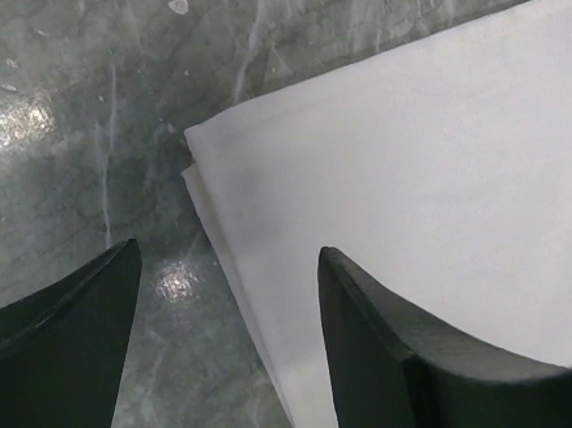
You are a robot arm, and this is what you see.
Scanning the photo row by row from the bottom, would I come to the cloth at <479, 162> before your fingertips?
no
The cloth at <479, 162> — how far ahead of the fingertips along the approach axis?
8.5 cm
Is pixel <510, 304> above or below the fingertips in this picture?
below
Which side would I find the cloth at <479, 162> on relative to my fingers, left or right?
right
